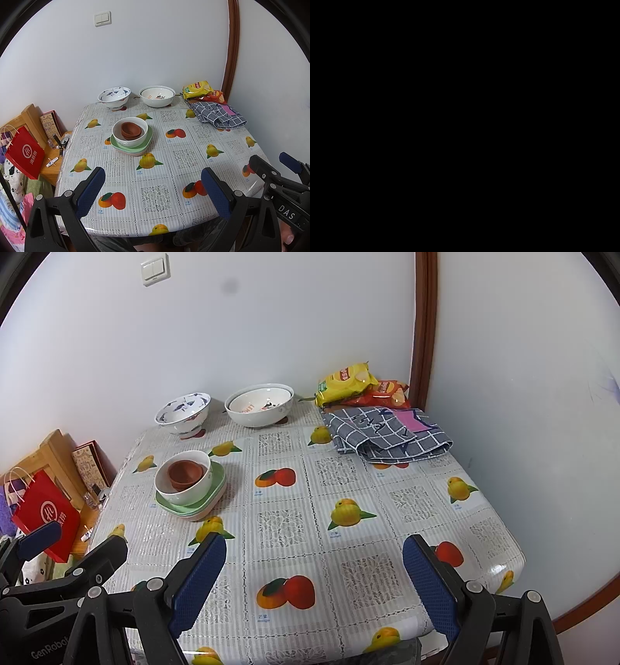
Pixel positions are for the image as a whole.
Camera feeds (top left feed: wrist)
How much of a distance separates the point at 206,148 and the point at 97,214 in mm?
436

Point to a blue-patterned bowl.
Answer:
(114, 97)

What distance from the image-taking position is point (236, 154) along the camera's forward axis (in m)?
0.390

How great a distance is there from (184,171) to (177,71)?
589mm

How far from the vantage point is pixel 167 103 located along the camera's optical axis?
1.926ft

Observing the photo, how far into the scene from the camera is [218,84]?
73.7cm

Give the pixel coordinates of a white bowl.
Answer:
[132,140]

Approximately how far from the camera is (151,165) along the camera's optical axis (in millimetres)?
376

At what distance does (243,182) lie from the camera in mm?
305

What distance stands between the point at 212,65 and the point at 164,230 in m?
0.898

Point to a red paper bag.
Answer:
(25, 153)

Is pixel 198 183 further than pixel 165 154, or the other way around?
pixel 165 154

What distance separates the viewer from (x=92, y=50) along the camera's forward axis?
47.2 centimetres

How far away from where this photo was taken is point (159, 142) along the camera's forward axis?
1.471ft

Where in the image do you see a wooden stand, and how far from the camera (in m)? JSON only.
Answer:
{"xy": [53, 167], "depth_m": 0.521}

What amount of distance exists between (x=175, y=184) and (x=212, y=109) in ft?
1.420

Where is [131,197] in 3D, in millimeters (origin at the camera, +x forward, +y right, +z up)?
(297, -61, -176)

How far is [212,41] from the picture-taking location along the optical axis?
1.678ft

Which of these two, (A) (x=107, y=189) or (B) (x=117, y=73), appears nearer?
(A) (x=107, y=189)

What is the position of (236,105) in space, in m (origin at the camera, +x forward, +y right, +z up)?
(0.685, 0.598, 0.207)

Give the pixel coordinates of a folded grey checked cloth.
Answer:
(219, 114)

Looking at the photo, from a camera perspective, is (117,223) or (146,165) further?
(146,165)
